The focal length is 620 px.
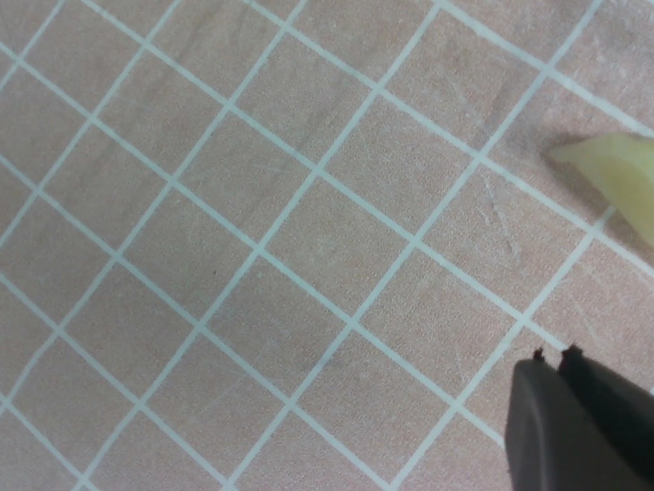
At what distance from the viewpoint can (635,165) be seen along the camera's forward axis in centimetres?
20.5

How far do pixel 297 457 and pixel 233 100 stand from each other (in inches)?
5.85

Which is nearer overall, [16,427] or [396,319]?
[396,319]

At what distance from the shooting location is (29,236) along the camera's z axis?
27.2cm

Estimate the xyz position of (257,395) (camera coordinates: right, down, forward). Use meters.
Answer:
(-0.028, 0.060, 0.244)

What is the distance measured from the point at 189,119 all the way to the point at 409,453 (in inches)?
6.42

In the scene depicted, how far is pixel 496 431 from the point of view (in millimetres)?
226

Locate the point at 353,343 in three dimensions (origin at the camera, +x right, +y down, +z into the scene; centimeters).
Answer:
(1.0, 3.8, 24.0)

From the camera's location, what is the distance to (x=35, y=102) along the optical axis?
0.280 meters

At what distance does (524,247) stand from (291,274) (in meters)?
0.090

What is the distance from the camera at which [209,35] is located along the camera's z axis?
268 mm

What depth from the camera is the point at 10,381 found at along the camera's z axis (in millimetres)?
265

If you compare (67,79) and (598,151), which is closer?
(598,151)

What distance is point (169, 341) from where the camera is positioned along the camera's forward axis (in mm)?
254

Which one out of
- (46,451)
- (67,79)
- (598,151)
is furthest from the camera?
(67,79)

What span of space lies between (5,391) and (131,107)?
13.5 centimetres

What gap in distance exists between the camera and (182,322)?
25.4 cm

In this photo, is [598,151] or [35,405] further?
[35,405]

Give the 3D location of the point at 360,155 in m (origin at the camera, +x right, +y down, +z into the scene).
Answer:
(0.013, -0.036, 0.249)

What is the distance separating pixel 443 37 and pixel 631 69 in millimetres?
70

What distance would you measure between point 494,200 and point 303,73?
93mm

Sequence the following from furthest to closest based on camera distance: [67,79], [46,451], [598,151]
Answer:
[67,79] > [46,451] > [598,151]

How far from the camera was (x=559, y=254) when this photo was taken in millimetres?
230
